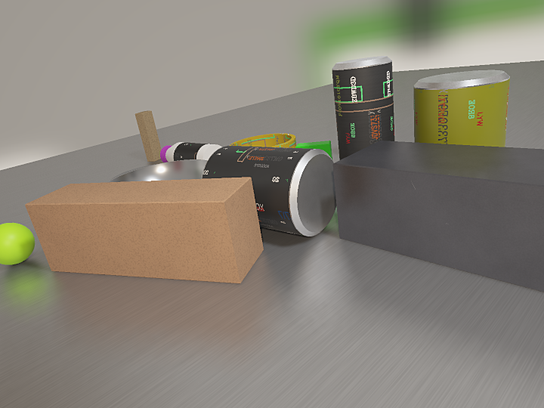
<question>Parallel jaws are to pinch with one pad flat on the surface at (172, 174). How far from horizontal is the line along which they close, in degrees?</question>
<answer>roughly 27°</answer>
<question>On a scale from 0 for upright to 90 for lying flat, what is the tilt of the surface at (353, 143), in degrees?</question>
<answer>roughly 0°</answer>
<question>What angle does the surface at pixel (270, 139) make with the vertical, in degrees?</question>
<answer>roughly 2°</answer>
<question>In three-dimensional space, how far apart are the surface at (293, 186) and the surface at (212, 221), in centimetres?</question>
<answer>roughly 7.0 cm</answer>
